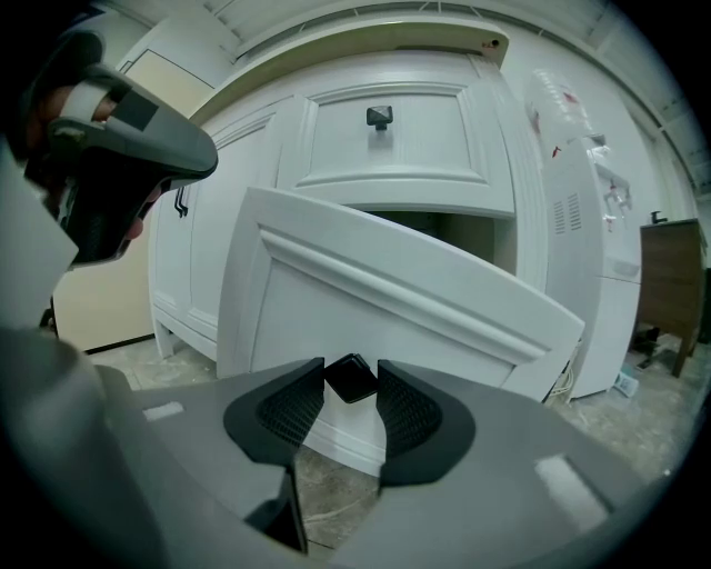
Any idea how far the point at (488, 179) is from the point at (407, 369) (inches)? A rough figure will do. Answer: About 8 in
What is the true 3D distance from the point at (312, 132) to the point at (410, 392) (inches)? A rough figure will do. Answer: About 11 in
From the viewpoint of this shot, is the point at (410, 392) under 4 in away? (yes/no) Answer: Yes
I'd like to know which is nearer the camera: the point at (488, 179) or the point at (443, 381). Answer: The point at (443, 381)
Which one is more distant from the lens: the point at (407, 369) or the point at (230, 149)? Answer: The point at (230, 149)
